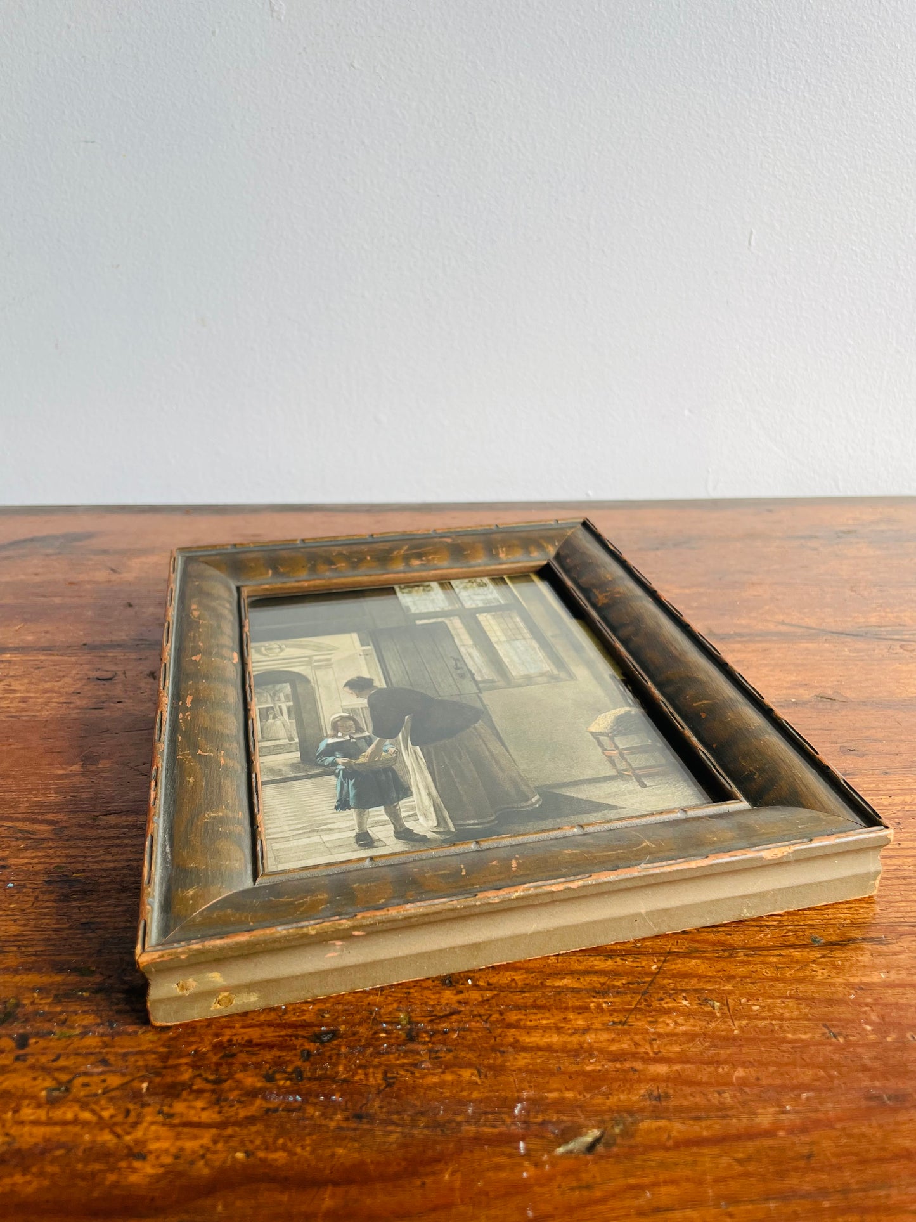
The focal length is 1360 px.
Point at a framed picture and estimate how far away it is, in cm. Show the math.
Pixel: (454, 771)
Endpoints: (155, 771), (827, 765)
Size in pixels = sqrt((827 - 155)^2 + (771 - 765)^2) = 672 px
True size ≈ 20.4 cm
Depth = focal length * true size / size in pixels = 1360 * 20.4 / 672 = 41.3 cm
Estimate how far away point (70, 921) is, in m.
0.391
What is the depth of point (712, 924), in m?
0.394
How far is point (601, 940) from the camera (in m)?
0.386
